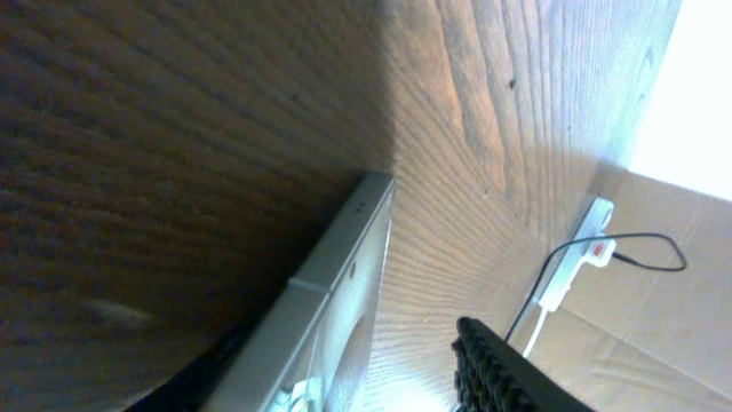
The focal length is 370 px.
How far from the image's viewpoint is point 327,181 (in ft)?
0.317

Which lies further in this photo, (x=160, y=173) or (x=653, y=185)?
(x=653, y=185)

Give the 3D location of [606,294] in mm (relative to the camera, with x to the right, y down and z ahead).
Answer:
(602, 224, 934)

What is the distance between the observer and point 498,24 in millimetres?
129

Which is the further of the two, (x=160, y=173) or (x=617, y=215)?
(x=617, y=215)

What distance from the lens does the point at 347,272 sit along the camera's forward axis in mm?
82

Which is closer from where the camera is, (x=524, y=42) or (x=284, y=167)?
(x=284, y=167)

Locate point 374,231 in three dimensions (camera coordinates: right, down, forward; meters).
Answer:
(0.001, 0.007, 0.100)

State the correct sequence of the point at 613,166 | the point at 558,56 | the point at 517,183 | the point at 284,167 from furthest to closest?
the point at 613,166 > the point at 517,183 > the point at 558,56 > the point at 284,167

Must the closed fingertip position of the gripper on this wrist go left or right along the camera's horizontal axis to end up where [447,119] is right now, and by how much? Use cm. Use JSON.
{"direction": "right", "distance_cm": 2.9}

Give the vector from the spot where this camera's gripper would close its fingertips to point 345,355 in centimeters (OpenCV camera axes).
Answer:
(-0.5, 0.6, 0.5)

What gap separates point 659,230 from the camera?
0.910 m

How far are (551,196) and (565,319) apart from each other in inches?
30.93

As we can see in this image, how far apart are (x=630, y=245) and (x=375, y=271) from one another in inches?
41.66

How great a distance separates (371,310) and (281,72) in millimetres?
80

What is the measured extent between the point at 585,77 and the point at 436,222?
174 mm

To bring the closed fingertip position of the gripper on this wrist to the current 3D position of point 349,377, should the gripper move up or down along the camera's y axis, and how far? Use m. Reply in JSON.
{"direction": "down", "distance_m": 0.018}

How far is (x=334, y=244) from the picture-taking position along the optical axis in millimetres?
85

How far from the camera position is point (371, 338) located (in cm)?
13.5

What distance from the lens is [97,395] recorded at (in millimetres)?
73

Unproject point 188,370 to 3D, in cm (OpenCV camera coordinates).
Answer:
(-3.3, 3.0, 6.8)

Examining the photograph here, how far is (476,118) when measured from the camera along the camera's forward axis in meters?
0.147

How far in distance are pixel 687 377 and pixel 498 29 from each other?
1.049 m

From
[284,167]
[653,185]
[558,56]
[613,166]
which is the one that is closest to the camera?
[284,167]

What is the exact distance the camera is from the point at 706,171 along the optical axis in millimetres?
795

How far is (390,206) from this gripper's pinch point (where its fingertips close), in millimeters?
39
